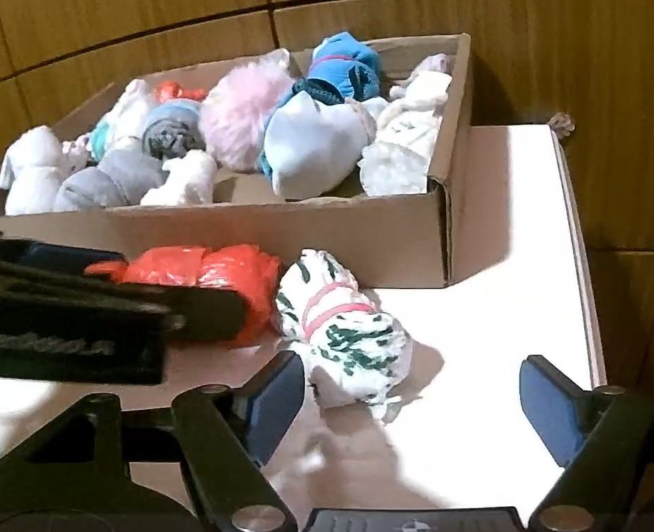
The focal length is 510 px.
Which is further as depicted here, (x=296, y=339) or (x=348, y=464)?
(x=296, y=339)

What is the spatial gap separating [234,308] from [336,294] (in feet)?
0.13

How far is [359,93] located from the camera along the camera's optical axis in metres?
0.33

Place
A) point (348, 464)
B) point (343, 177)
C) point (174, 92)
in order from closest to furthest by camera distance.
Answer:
point (348, 464) < point (343, 177) < point (174, 92)

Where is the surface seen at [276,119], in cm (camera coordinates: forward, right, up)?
(26.1, -2.7, 7.3)

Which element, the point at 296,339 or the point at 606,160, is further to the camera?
the point at 606,160

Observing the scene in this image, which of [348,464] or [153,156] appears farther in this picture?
[153,156]

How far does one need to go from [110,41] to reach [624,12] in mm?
431

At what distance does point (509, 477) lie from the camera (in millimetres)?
143

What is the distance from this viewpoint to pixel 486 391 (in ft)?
0.56

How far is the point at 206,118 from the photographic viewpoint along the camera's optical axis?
11.76 inches

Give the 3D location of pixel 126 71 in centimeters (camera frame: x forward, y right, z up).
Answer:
(45.0, -19.2, 17.5)

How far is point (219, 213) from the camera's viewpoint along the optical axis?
0.713 feet

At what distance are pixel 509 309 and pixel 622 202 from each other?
26.3 centimetres

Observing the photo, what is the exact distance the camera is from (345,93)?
12.73 inches

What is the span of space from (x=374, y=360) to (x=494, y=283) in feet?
0.23

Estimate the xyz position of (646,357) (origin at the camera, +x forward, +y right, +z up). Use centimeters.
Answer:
(48.2, 32.9, -10.0)

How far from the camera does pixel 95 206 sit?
28.3cm

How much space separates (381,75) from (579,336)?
25.7cm

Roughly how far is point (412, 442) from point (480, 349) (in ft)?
0.15

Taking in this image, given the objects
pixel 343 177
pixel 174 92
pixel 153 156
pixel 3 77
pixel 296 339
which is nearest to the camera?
pixel 296 339

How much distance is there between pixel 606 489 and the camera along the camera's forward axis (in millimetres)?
59

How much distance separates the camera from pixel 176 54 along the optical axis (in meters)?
0.42
